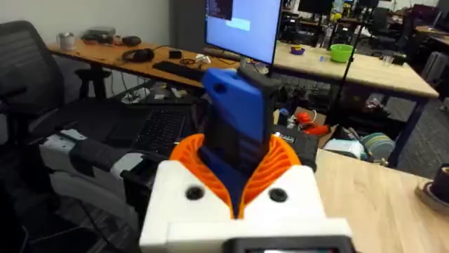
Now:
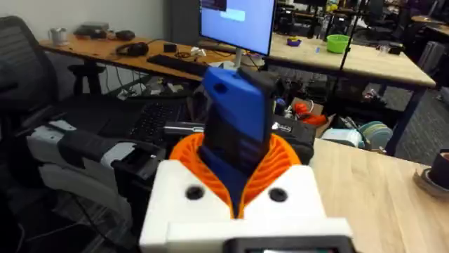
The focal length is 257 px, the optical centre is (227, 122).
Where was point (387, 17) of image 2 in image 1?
[391, 27]
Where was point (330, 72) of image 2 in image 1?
[333, 81]
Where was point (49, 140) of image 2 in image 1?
[61, 148]
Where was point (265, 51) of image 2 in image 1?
[269, 60]
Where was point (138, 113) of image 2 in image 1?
[144, 120]
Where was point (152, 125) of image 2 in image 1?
[157, 132]
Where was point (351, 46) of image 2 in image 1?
[355, 55]
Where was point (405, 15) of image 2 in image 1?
[409, 25]
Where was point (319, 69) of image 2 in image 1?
[322, 78]
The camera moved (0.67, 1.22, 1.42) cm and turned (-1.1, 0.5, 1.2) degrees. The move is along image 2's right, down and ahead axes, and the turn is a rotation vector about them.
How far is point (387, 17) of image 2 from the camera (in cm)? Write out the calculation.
Match in image 1: (391, 27)
Lens distortion: small
Corrected for the turn = (391, 27) rotated by (1.1, -0.5, -1.2) degrees = (387, 18)
Parallax in y = 18 - 17 = 1 px, too small to triangulate
Depth: about 550.5 cm
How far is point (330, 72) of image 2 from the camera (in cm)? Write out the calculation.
Match in image 1: (333, 81)
Lens distortion: small
Corrected for the turn = (333, 81) rotated by (1.1, -0.5, -1.2) degrees = (330, 74)
Parallax in y = 74 - 72 = 2 px, too small to triangulate
Depth: about 210.0 cm
